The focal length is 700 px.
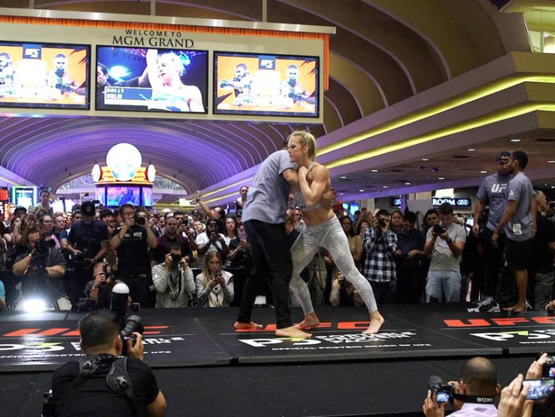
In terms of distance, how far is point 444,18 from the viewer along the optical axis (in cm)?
1266

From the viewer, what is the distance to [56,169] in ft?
150

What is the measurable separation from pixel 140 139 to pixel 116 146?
30.9 ft

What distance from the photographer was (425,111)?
14.4 meters

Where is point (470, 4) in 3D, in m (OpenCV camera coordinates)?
(3.21, -3.39, 11.57)

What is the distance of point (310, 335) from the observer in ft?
16.8

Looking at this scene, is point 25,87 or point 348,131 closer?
point 25,87

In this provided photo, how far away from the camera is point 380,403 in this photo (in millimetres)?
3445

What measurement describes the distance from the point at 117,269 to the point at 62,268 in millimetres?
576

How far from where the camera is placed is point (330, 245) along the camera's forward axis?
5205mm

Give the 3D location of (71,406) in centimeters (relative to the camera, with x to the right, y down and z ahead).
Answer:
(-75, 72, 257)

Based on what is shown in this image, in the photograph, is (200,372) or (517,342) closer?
(200,372)

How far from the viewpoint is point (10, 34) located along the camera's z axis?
8365 millimetres

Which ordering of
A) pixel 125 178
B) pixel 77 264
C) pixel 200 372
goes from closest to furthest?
1. pixel 200 372
2. pixel 77 264
3. pixel 125 178

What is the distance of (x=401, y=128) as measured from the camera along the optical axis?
1546 centimetres

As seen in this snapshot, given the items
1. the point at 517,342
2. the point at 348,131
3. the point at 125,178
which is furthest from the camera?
the point at 125,178

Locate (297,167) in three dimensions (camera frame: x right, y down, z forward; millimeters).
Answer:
(145, -302, 5194)

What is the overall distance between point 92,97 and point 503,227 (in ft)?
16.8

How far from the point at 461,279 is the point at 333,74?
9733mm

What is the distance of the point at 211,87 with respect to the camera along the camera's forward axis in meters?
8.89

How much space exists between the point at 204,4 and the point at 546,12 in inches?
238

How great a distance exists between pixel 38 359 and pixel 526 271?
439 cm

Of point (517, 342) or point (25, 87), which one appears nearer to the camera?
point (517, 342)
